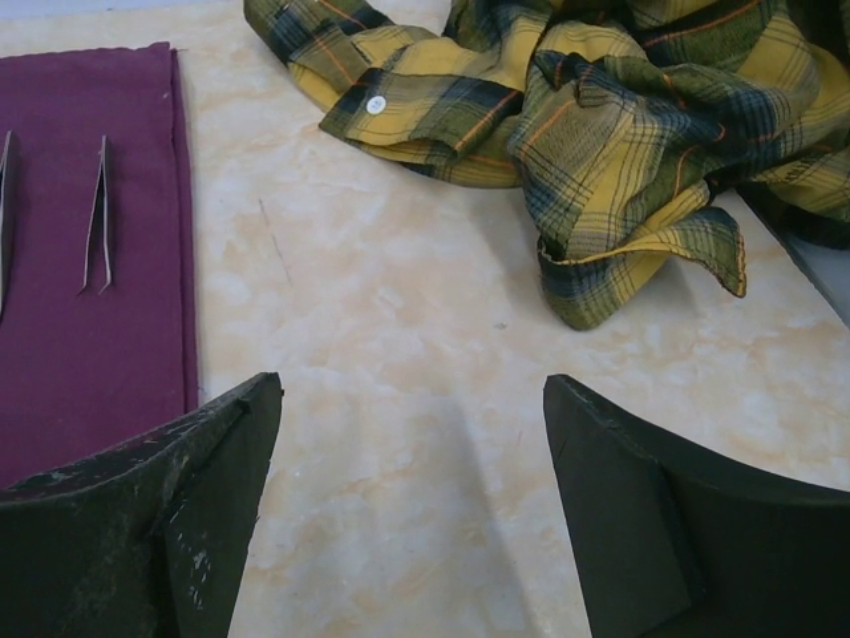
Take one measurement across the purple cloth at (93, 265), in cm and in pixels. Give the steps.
Real span ≈ 8.9 cm
Edge pixels: (12, 265), (191, 265)
Span in pixels = 191 − 12 = 179 px
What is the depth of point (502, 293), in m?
0.27
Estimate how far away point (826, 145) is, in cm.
27.0
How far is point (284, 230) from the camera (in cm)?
28.4
